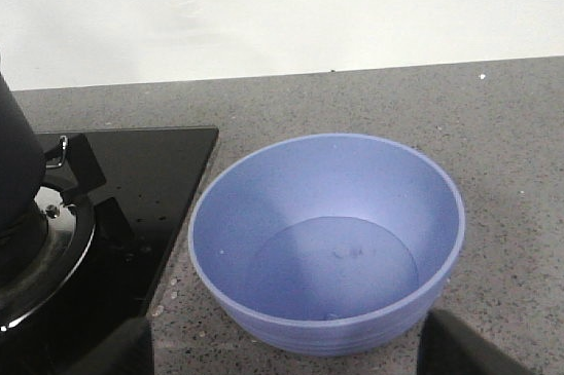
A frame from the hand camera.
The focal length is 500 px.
Prompt: Report fingertip-to-lighter blue bowl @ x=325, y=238 range.
Response: 22.6 centimeters

